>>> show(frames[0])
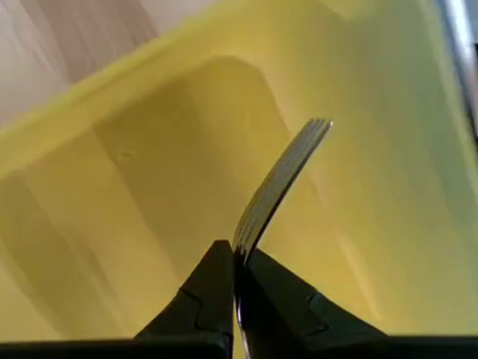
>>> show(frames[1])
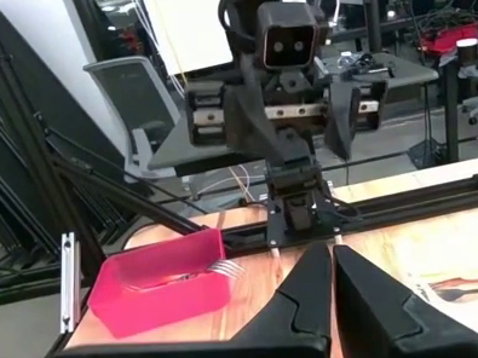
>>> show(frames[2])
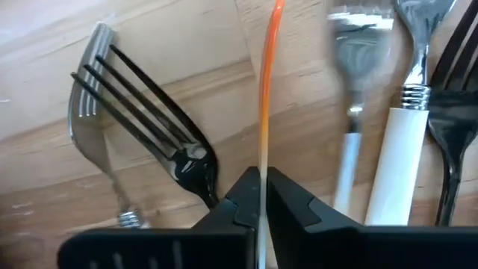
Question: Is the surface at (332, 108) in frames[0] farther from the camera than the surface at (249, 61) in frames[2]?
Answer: yes

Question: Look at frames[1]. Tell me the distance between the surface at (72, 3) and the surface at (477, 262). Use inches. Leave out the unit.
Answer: 144.1

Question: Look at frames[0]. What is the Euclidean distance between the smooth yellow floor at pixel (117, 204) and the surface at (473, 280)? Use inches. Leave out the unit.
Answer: 6.4

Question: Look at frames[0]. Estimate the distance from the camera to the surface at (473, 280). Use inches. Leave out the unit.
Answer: 7.2

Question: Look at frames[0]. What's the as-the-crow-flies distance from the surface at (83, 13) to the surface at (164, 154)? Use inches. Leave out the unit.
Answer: 2.0

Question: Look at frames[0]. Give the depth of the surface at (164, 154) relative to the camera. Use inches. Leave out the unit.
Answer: 5.1

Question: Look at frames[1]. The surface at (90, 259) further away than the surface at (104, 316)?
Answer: yes

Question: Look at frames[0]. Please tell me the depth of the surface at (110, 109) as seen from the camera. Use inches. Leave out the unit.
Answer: 4.8

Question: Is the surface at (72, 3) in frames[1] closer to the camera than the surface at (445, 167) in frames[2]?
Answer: no

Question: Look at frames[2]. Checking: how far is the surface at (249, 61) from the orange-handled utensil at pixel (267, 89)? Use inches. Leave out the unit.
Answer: 0.5

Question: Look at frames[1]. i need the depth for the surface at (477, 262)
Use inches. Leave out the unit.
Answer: 17.2

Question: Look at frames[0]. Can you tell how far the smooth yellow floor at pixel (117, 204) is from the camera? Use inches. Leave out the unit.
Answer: 5.1

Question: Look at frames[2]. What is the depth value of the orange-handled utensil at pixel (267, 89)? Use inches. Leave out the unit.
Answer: 3.9

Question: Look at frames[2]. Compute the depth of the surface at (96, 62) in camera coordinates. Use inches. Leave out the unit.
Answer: 3.9

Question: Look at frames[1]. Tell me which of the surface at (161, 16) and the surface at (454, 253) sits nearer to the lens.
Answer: surface at (454, 253)

